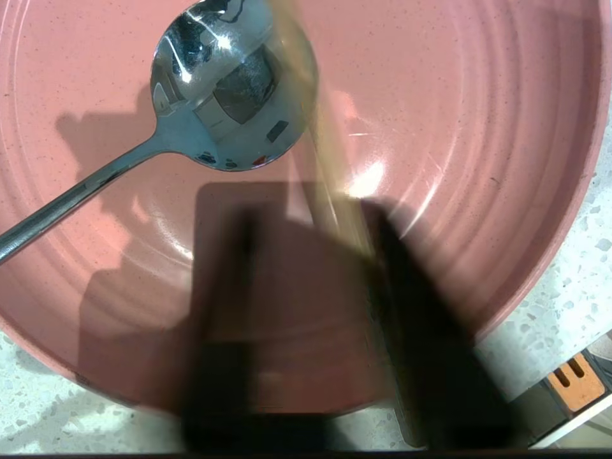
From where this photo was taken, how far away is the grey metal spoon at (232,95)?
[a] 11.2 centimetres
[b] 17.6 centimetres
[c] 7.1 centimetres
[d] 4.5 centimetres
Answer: a
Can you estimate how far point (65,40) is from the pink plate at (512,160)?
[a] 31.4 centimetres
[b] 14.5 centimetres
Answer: b
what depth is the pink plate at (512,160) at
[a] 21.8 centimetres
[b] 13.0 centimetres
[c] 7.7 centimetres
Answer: b
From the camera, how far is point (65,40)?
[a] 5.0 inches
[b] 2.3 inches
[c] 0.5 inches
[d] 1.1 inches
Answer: a
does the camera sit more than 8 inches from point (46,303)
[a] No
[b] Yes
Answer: a
